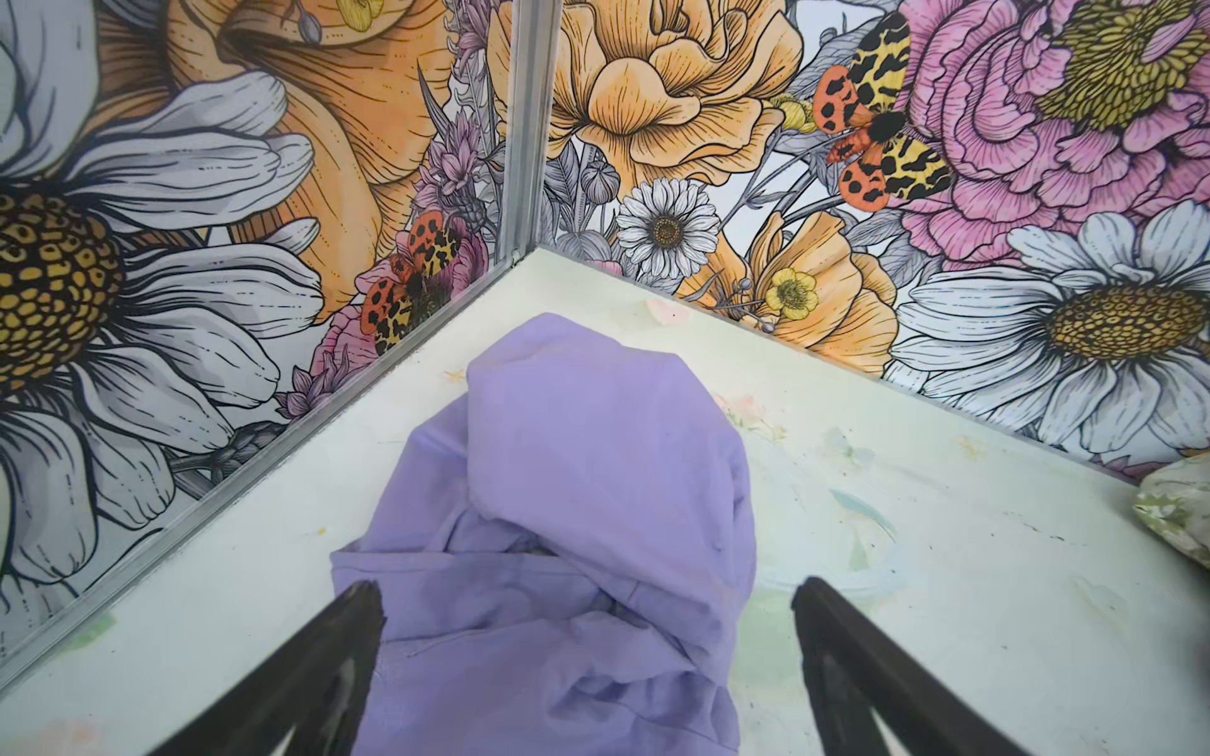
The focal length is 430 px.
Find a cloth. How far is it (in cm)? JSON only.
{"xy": [590, 458], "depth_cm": 24.4}
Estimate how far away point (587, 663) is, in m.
0.20
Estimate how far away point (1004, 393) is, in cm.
47.8
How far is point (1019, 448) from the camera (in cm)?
44.5
